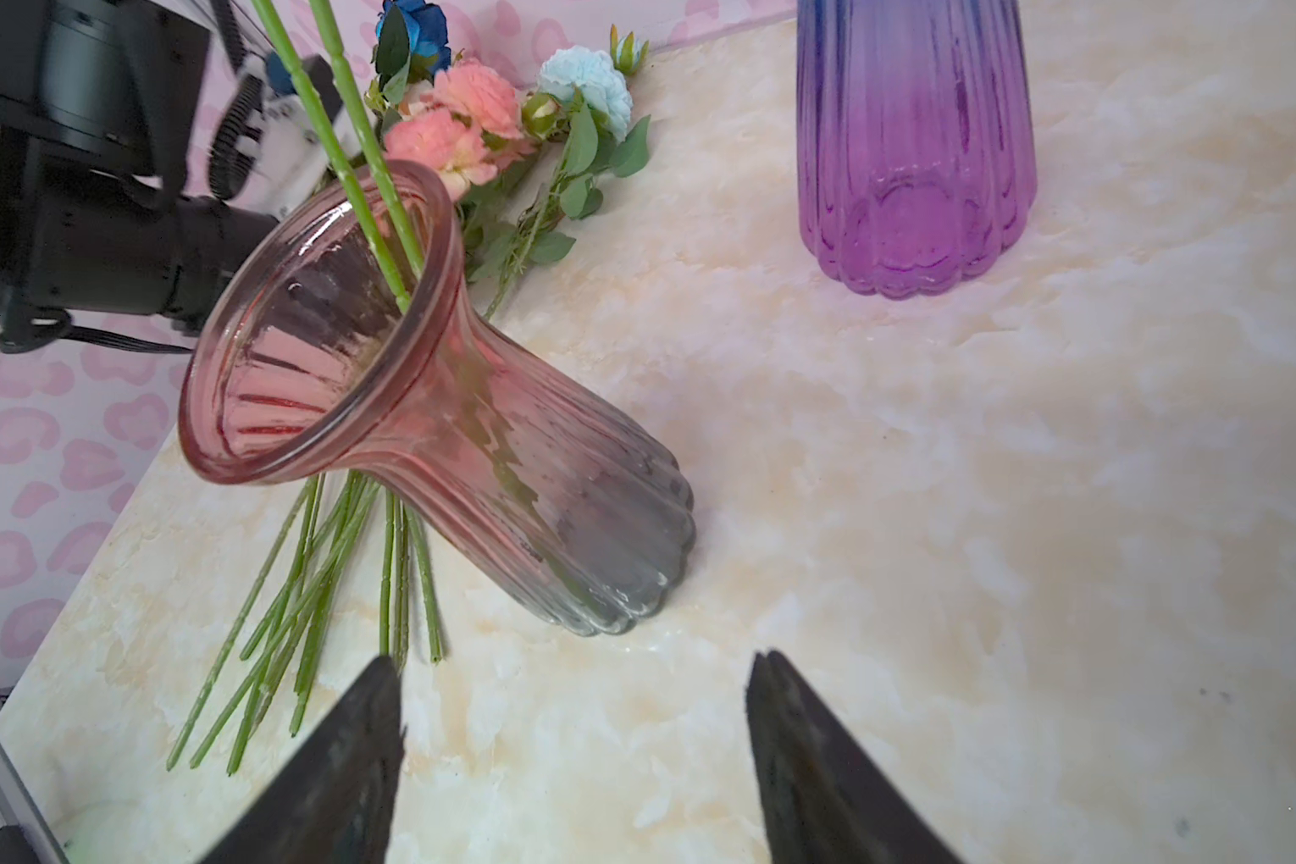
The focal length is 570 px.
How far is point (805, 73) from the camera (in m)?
0.24
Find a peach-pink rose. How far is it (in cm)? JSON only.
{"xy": [471, 89], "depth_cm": 48.7}
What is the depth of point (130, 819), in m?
0.39
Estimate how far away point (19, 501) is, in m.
0.60
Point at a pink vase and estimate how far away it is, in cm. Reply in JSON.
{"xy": [324, 382], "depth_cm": 19.4}
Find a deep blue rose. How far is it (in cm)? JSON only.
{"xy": [426, 18], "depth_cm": 48.8}
